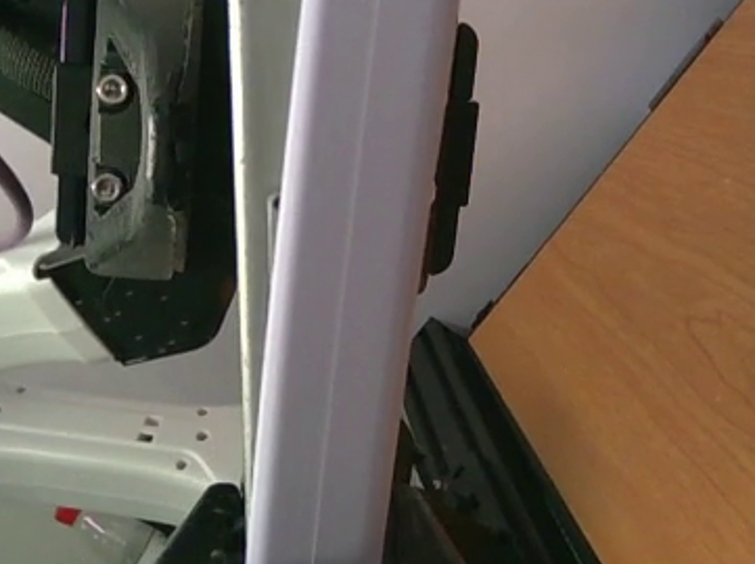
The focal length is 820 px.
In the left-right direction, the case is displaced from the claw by 0.004 m right.
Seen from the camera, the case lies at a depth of 0.073 m.
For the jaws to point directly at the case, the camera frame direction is up.
